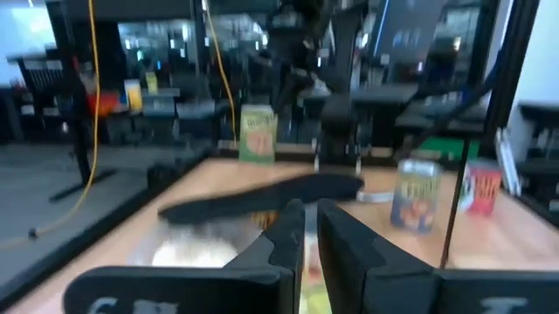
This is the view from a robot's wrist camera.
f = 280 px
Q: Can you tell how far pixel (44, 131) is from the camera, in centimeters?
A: Roughly 385.4 centimeters
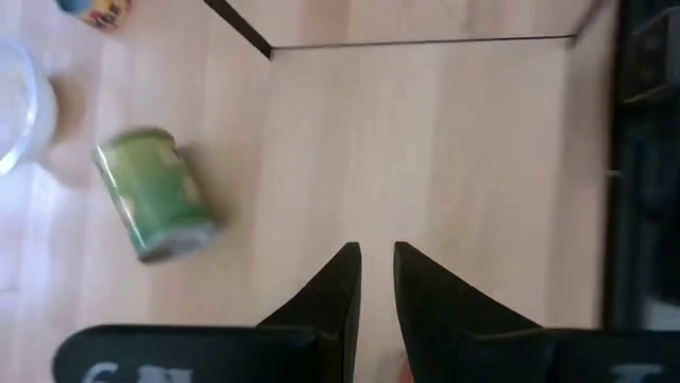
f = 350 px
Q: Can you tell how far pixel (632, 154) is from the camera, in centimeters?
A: Roughly 22.5 centimeters
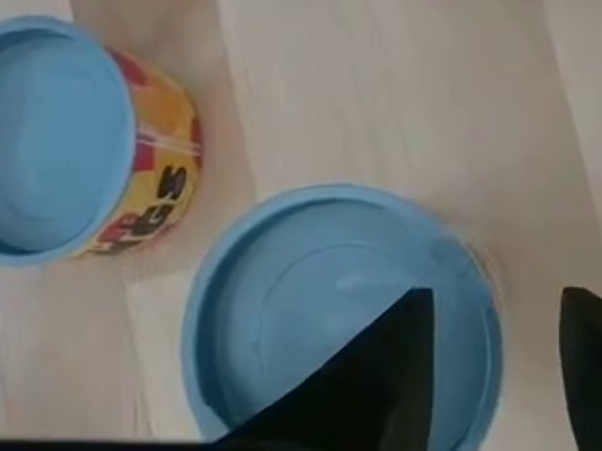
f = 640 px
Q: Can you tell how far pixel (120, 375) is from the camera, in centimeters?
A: Roughly 20.7 centimeters
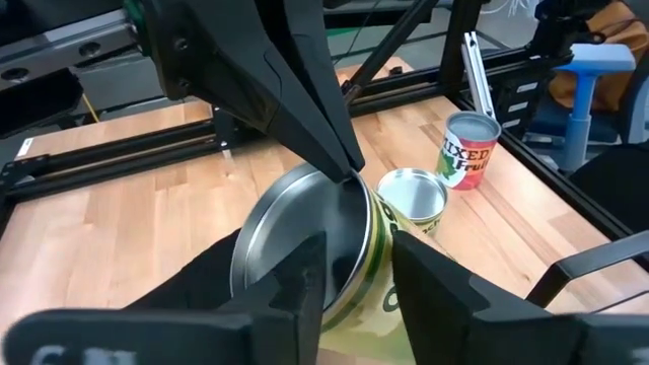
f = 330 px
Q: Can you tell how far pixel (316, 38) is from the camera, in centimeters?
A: Roughly 11.6 centimeters
